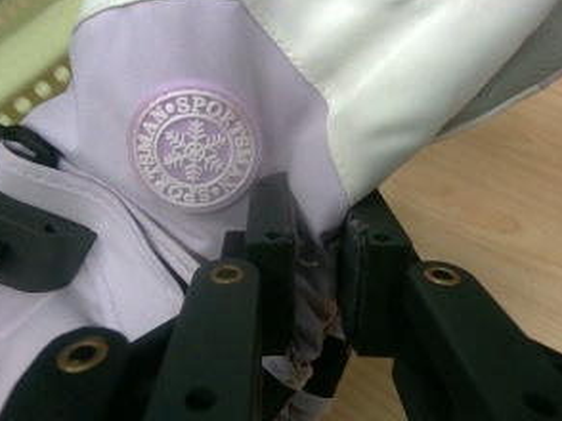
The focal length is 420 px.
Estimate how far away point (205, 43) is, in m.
0.080
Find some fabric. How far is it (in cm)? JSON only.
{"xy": [314, 249], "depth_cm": 9.3}
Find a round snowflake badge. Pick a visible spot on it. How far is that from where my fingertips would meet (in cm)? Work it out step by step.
Where the fingertips would meet: pixel (301, 215), depth ≈ 11.2 cm
Round snowflake badge: pixel (194, 150), depth ≈ 8.6 cm
Ahead = object depth - fingertip depth = 8.6 - 11.2 = -2.6 cm
Right of the fingertips ≈ -2.4 cm
Down from the fingertips ≈ -1.5 cm
Straight-line distance = √(ahead² + right² + down²) = √((-2.6)² + (-2.4)² + (-1.5)²) = 3.8 cm
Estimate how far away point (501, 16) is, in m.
0.076
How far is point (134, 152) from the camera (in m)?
0.088
